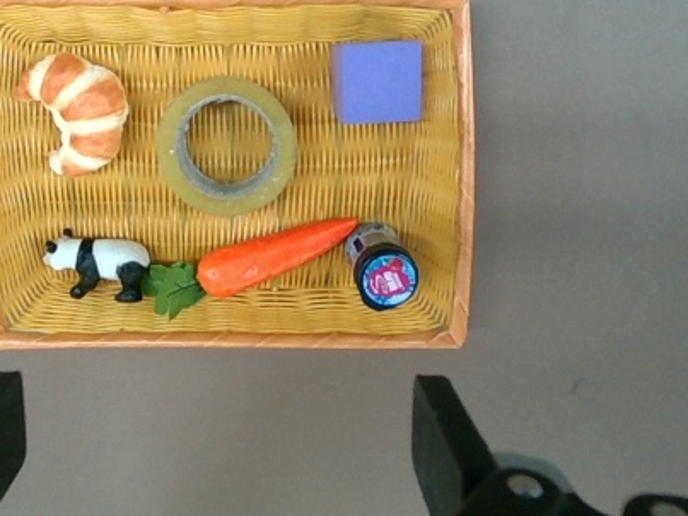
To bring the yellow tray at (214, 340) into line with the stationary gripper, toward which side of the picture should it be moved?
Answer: Right.
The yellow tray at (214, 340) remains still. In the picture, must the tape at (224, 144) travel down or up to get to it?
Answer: Down.
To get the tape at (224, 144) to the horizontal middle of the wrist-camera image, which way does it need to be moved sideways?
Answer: Right.
